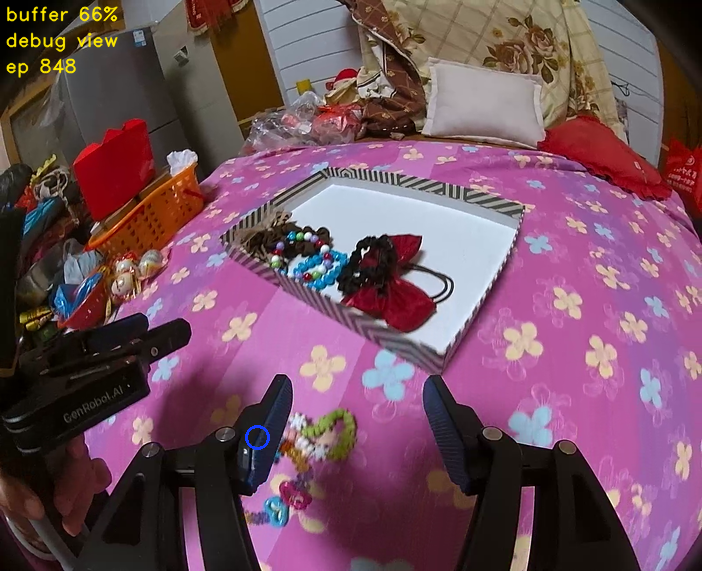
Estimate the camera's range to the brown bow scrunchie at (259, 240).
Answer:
Looks like 11.7 inches.
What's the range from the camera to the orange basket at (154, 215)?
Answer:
About 17.2 inches from the camera.
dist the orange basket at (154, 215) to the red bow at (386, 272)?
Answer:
It comes to 20.9 inches.
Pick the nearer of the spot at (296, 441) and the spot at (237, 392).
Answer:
The spot at (296, 441) is the nearer one.
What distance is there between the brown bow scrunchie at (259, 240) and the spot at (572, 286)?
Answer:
Around 13.9 inches.
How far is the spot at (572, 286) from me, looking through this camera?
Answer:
Looks like 8.3 inches.
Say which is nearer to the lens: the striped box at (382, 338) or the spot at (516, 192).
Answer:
The nearer one is the striped box at (382, 338).
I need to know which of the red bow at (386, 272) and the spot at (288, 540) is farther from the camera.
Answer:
It would be the red bow at (386, 272).
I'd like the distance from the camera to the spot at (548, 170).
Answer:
15.4 inches or so.
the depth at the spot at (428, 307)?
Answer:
8.5 inches from the camera.
